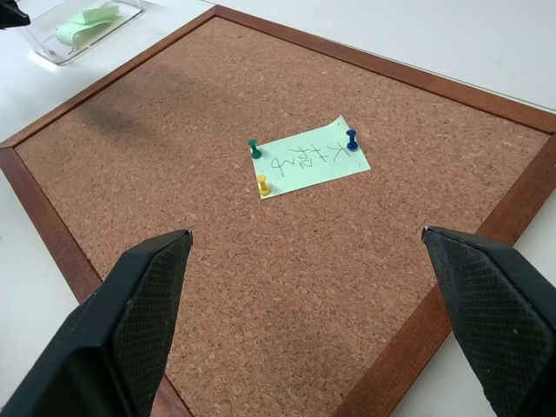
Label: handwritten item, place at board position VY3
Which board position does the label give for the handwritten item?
Position VY3
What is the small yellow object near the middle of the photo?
A yellow pushpin
Quick one: the spot at 279,188 nearer the lens than the spot at 479,281?
No.
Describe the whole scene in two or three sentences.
A cork board with a brown wooden frame lies on a white surface, with a pale green note with handwriting on it held by green, yellow and blue pushpins. A clear plastic container with pale green paper in it sits at the top left. Two dark gripper fingers reach in from the lower left and lower right.
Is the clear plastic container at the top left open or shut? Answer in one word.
Open
